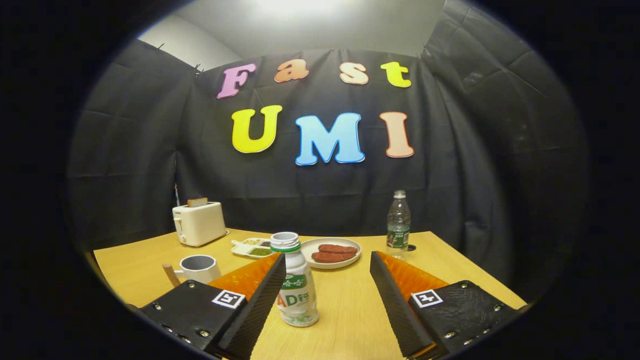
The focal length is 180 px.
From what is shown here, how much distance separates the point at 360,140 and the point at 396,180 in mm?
271

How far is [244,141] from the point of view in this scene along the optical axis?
0.85 m

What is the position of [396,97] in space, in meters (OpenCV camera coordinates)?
(0.391, -0.502, 0.789)

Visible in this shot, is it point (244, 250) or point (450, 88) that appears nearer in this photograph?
point (244, 250)

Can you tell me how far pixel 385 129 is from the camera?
789 millimetres

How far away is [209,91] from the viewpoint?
0.88m

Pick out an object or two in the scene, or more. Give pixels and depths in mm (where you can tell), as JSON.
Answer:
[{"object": "small white juice bottle", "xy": [297, 287], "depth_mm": 177}, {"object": "wooden table", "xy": [349, 320]}, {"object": "plate", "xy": [331, 252], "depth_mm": 489}, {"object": "white cup", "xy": [198, 268]}, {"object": "clear water bottle", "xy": [398, 222]}, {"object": "small dark disc", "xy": [410, 248]}]

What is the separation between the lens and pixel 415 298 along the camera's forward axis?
5.9cm

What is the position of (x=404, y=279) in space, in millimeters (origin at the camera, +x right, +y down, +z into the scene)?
(53, 73, 88)

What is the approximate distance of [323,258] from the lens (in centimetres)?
44.8

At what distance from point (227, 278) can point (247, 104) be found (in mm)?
1001

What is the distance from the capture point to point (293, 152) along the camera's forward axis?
2.703 feet

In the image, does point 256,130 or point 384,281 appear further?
point 256,130

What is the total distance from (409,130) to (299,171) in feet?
1.92

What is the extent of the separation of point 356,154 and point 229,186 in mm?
653

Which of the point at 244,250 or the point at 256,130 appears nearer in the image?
the point at 244,250

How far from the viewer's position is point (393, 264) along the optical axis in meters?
0.11

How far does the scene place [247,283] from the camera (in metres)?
0.09
